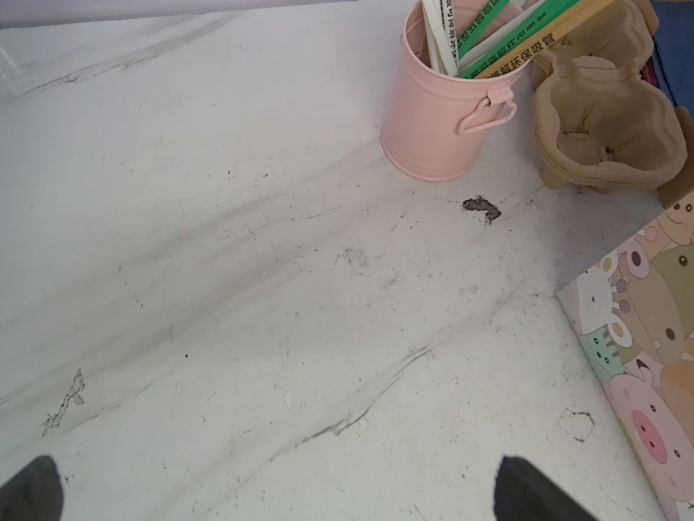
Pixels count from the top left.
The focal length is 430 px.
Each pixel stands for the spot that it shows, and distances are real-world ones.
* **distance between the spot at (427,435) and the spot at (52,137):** 431 millimeters.
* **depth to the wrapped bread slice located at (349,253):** Not found.
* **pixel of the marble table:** (211,291)
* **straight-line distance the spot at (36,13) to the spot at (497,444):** 656 millimeters.
